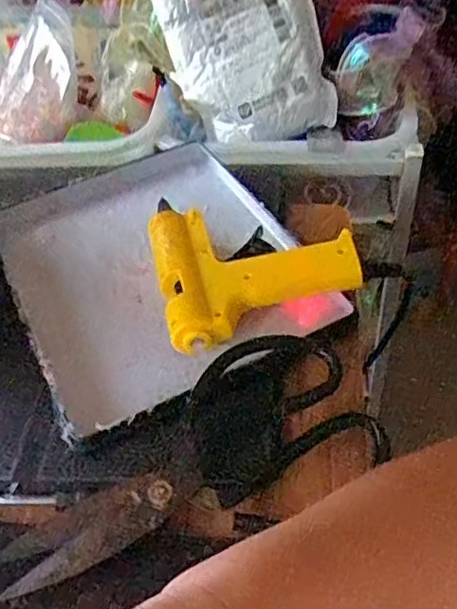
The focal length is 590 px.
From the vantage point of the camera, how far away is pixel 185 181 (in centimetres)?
50.0

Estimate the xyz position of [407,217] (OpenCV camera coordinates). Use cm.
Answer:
(16.9, -8.2, 56.2)

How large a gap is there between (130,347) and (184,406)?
0.07 m

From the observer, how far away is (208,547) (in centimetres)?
28.5

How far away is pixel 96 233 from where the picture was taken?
1.522 ft

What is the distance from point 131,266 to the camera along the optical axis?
0.43 m

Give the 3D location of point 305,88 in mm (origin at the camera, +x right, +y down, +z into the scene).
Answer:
(68, -189, 530)

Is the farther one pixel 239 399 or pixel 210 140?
pixel 210 140

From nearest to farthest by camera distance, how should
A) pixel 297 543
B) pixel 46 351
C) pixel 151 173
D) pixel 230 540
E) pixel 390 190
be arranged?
pixel 297 543 < pixel 230 540 < pixel 46 351 < pixel 151 173 < pixel 390 190

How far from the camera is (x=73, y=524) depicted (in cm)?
29.1

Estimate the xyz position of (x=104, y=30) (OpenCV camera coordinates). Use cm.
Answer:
(-12.6, -28.0, 63.0)

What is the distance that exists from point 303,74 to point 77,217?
236mm

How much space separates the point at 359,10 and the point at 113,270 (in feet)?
1.14

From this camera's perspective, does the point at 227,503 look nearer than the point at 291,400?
Yes

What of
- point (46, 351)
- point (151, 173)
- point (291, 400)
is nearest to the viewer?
point (291, 400)

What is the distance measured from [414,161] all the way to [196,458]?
1.140 feet

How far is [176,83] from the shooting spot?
0.56 meters

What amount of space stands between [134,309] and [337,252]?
140mm

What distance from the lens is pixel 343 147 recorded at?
1.701 ft

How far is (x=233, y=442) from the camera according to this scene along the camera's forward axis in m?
0.31

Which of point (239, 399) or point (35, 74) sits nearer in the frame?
point (239, 399)

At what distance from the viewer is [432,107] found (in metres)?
0.60

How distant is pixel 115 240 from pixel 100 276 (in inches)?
1.51
